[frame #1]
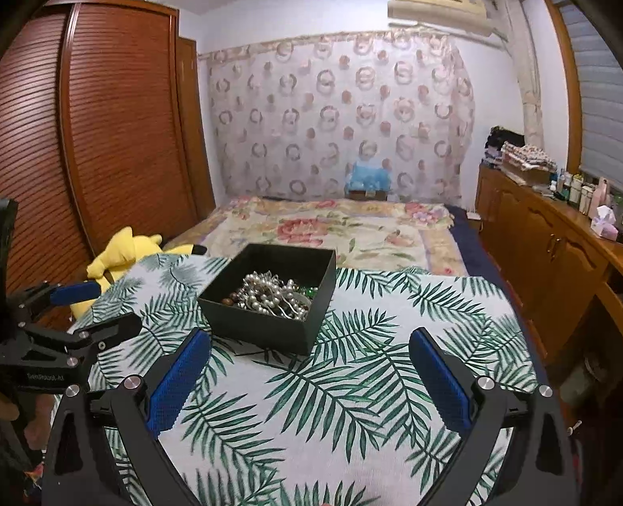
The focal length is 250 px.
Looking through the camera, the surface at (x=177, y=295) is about thirty-four centimetres away.
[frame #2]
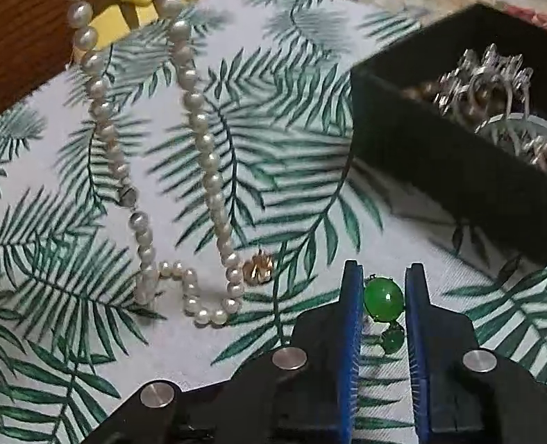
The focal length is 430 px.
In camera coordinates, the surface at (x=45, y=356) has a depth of nineteen centimetres.
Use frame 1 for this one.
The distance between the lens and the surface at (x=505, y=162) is one hundred twenty-five centimetres.
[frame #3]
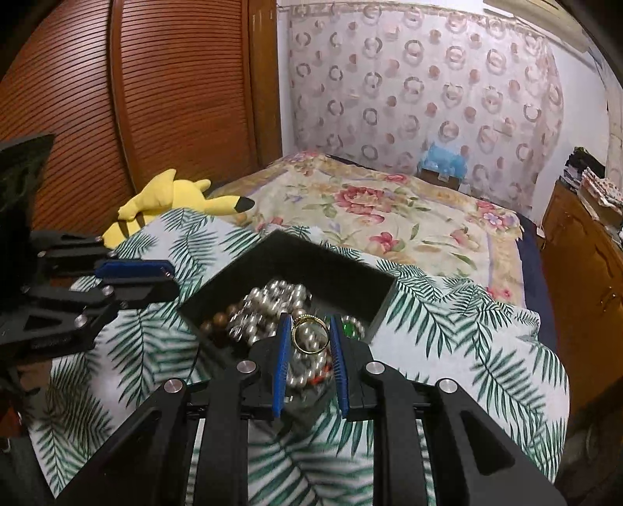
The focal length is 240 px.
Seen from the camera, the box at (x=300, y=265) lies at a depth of twenty-four centimetres.
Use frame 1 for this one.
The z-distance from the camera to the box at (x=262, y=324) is twenty-three centimetres.
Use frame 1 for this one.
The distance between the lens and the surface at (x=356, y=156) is one hundred ninety-five centimetres.
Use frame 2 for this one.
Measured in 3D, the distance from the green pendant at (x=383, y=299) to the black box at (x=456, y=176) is nine centimetres.
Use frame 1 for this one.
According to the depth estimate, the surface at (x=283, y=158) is two hundred six centimetres from the camera.
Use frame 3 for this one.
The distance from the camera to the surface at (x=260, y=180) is one hundred eight centimetres.
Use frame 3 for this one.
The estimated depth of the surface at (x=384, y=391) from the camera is seven centimetres.
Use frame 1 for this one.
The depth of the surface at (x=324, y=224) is one hundred twenty-three centimetres.
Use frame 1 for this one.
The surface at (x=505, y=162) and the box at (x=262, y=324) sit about one hundred eighty-nine centimetres from each other.
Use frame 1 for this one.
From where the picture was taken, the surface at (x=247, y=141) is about two hundred five centimetres away.
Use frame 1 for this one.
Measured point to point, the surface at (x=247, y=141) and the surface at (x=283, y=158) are thirty-eight centimetres apart.
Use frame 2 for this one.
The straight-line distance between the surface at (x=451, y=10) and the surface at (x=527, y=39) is eighty-nine centimetres.
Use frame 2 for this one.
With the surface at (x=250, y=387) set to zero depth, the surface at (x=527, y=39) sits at fourteen centimetres.
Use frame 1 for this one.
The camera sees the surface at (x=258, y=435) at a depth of seventeen centimetres.
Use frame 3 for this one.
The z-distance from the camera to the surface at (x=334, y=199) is one hundred two centimetres.
